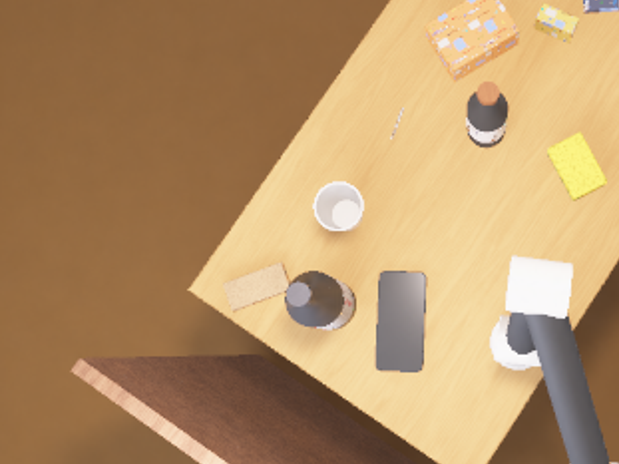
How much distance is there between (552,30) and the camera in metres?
1.53

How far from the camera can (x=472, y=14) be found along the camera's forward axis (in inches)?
59.65

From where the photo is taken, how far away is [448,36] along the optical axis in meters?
1.52

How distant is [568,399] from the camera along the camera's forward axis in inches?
46.00

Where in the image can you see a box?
(257, 285)

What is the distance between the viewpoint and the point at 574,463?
122.5cm

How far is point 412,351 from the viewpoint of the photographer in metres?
1.53

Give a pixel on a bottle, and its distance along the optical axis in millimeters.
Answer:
(319, 301), 1337 millimeters

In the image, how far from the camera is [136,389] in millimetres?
1430

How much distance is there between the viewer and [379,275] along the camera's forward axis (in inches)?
61.25
